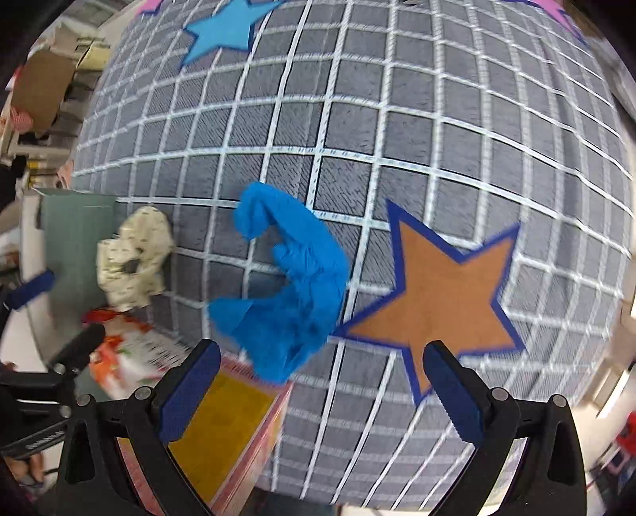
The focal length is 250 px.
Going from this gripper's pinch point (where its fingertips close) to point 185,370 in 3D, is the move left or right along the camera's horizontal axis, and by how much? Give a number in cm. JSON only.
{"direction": "left", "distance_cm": 5.2}

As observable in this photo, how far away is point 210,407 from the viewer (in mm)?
138

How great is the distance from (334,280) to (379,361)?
7.6cm

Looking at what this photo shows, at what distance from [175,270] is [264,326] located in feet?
0.363

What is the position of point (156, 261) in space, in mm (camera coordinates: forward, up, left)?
(166, 8, 132)

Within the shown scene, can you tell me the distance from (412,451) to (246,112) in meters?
0.327

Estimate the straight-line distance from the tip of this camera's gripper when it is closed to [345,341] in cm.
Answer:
4.4

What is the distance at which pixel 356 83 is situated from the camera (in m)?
0.134

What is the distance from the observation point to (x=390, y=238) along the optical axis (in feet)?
0.493

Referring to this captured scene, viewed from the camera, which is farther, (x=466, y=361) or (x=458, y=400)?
(x=466, y=361)

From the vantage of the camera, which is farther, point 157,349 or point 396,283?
point 157,349

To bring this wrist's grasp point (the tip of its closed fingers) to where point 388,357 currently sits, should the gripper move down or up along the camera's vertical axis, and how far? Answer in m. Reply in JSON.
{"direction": "down", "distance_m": 0.025}

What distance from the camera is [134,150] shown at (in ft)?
0.576

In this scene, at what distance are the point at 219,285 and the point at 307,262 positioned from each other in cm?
8.8

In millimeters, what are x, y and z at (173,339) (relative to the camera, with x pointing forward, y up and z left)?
(201, -66, 142)

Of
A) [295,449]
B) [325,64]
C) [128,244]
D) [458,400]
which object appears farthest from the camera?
[295,449]

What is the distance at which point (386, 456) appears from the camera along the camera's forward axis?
7.10 inches

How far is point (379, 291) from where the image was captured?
0.157 m

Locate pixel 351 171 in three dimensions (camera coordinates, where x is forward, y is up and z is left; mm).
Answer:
(147, 64, -20)

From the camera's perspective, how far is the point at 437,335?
15.4 cm

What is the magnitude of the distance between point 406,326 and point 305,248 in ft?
0.288

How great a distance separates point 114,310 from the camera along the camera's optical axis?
203mm

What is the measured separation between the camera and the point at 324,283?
134 millimetres

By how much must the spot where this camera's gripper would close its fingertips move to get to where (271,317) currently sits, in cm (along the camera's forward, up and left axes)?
(0.5, 1.0, 2.8)

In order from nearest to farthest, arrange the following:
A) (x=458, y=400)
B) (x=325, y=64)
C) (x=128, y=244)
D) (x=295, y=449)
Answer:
(x=458, y=400), (x=325, y=64), (x=128, y=244), (x=295, y=449)

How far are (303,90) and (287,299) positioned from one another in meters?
0.146

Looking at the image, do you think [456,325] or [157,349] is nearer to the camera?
[456,325]
